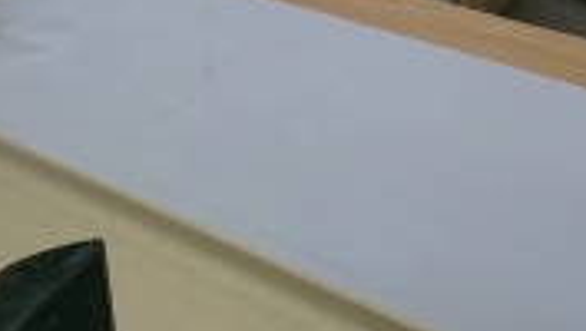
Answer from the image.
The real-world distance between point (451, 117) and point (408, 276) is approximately 119 millimetres.
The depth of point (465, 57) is 428 millimetres.
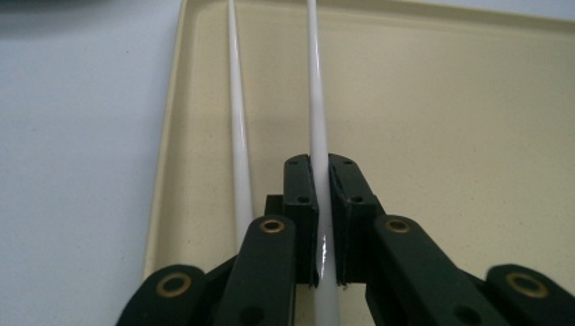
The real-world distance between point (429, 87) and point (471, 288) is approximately 159 millimetres.
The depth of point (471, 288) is 52 millimetres.
